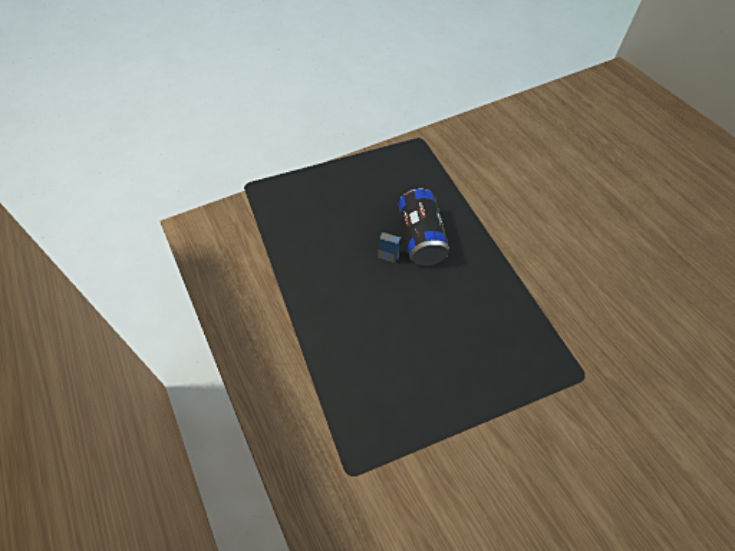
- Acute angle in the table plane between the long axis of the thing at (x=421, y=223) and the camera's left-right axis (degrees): 83
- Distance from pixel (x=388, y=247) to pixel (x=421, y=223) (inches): 3
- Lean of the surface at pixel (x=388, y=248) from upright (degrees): 1
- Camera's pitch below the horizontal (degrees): 56
